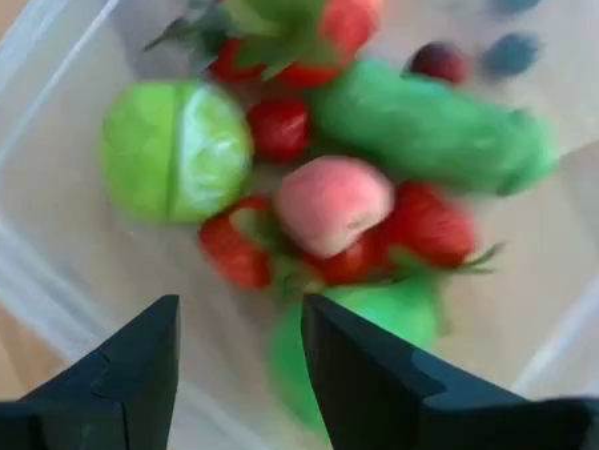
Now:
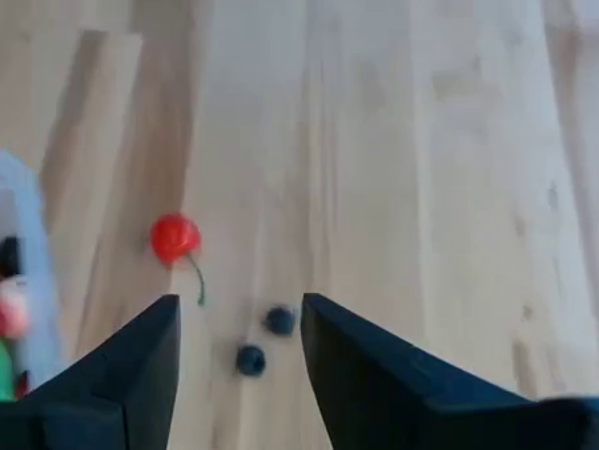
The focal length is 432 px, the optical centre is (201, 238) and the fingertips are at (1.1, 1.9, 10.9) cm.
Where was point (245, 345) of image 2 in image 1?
[502, 40]
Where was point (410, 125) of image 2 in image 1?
out of view
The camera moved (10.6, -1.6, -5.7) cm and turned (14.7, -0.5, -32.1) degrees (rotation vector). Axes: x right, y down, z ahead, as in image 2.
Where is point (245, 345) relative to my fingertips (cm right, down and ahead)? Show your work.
In image 1: (502, 40)
Lens distortion: small
With the camera's turn undone = (502, 40) rotated by (-14.7, 0.5, 32.1) degrees = (526, 337)
Parallax in x = 526 − 245 = 281 px
Pixels from centre = 526 − 201 = 325 px
Depth = (focal length × move right − pixels from centre × move ahead) / parallax = (432 × 10.6 − 325 × (-5.7)) / 281 = (4579.2 − (-1852.5)) / 281 = 6431.7 / 281 = 22.9 cm
Right of the camera = (x − centre x) × depth / focal length = (245 − 201) × 22.9 / 432 = 2.3 cm
Down from the camera = (y − centre y) × depth / focal length = (345 − 238) × 22.9 / 432 = 5.7 cm
Offset = (right, down, depth) − fingertips = (2.3, 5.7, 22.9) − (1.1, 1.9, 10.9) = (1.2, 3.8, 12.0) cm
Would closing now pinch that exact spot? no
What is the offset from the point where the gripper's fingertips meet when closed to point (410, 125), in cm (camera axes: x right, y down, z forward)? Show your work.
In image 1: out of view, so can't triangulate
Depth ≈ 26.0 cm
Right of the camera = (x − centre x) × depth / focal length = (410 − 201) × 26.0 / 432 = 12.6 cm
Down from the camera = (y − centre y) × depth / focal length = (125 − 238) × 26.0 / 432 = -6.8 cm
Offset = (right, down, depth) − fingertips = (12.6, -6.8, 26.0) − (1.1, 1.9, 10.9) = (11.5, -8.7, 15.1) cm
Would closing now pinch that exact spot? no
